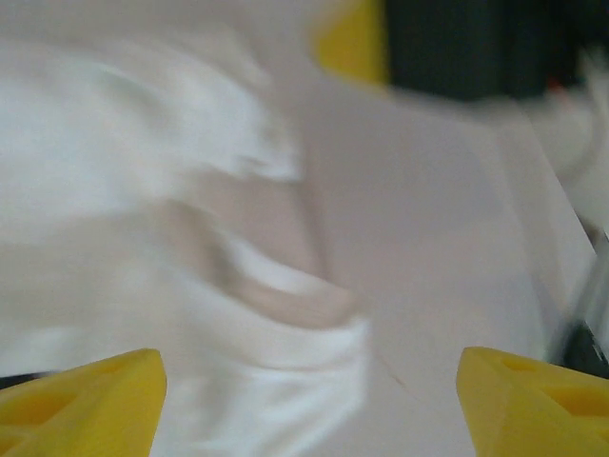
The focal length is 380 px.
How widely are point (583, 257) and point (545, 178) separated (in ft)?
0.388

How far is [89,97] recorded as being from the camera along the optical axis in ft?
0.633

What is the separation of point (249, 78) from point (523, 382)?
0.808 feet

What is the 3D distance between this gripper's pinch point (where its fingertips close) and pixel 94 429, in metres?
0.048

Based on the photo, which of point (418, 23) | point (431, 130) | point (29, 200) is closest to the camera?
point (418, 23)

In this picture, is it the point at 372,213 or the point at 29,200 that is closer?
the point at 29,200

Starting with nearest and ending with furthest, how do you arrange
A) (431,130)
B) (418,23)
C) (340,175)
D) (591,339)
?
(418,23) → (340,175) → (431,130) → (591,339)

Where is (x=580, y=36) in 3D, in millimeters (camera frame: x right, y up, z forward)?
(80, 56, 108)

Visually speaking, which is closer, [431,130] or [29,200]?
[29,200]

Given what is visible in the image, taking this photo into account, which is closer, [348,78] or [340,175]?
[348,78]

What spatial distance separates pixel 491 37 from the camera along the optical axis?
4.19 inches

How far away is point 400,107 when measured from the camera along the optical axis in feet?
1.158

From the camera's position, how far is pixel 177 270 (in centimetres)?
19.8

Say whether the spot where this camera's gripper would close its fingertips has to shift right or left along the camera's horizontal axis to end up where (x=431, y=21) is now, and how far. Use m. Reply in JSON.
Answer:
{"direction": "right", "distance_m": 0.035}

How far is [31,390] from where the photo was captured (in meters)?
0.071

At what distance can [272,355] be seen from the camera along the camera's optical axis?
0.688 feet

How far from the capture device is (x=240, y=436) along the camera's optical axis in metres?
0.193

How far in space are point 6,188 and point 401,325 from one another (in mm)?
252

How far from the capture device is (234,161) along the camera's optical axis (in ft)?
0.775

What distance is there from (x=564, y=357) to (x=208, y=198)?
0.411 meters

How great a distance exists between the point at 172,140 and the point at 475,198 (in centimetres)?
30.4

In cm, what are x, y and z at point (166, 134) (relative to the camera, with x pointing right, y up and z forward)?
(-8.0, 5.4, 21.5)

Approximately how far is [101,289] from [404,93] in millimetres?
158

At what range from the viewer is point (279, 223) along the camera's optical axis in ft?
0.795

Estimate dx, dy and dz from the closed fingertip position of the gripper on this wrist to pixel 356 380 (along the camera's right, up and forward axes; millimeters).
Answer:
(32, -64, 150)

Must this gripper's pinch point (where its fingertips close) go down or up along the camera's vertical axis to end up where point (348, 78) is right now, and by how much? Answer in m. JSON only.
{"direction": "up", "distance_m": 0.085}

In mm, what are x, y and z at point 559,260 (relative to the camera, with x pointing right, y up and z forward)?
(314, -40, 457)
